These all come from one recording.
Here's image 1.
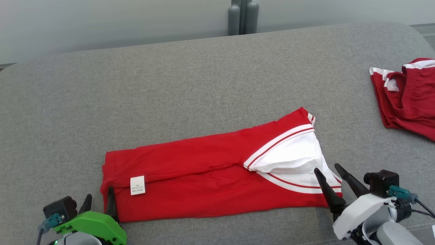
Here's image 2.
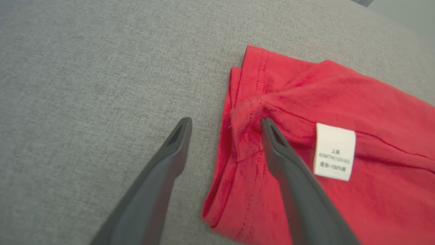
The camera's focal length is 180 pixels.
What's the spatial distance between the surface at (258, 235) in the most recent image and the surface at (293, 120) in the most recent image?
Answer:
0.069 meters
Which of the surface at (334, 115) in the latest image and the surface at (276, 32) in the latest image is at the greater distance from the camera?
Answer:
the surface at (276, 32) in the latest image
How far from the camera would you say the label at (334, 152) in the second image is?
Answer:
0.104 meters
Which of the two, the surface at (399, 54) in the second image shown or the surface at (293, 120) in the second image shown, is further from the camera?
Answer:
the surface at (399, 54) in the second image shown
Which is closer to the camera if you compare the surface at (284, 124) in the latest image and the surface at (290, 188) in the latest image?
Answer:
the surface at (290, 188) in the latest image
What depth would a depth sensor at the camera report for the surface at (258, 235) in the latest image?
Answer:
0.098 meters
